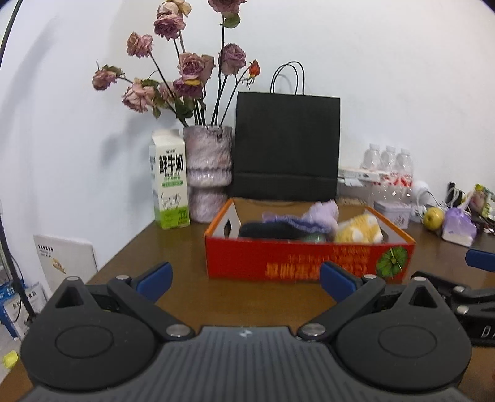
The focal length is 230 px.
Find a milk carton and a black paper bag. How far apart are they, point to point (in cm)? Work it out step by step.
Milk carton: pixel (170, 179), depth ≈ 50.2 cm
Black paper bag: pixel (287, 145), depth ≈ 51.9 cm
Difference in the image plane ≈ 28.1 cm
Depth difference = 51.9 - 50.2 = 1.7 cm
Distance = sqrt(difference in the image plane^2 + depth difference^2) = sqrt(28.1^2 + 1.7^2) = 28.2 cm
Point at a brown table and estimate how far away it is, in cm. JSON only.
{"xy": [185, 293], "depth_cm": 29.6}
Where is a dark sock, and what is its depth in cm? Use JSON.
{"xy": [269, 230], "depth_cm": 30.7}
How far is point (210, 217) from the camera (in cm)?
57.0
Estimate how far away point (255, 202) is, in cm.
52.4
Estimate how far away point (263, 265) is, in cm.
31.6
